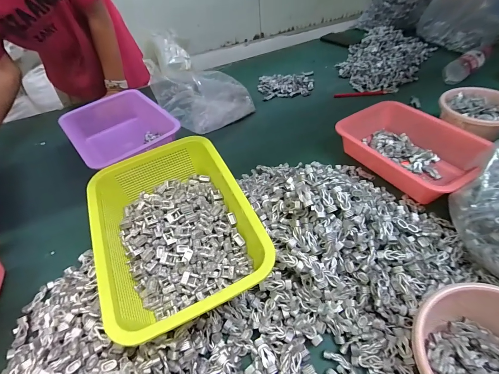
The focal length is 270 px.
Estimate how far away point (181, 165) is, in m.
0.345
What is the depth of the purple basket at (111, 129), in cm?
72.7
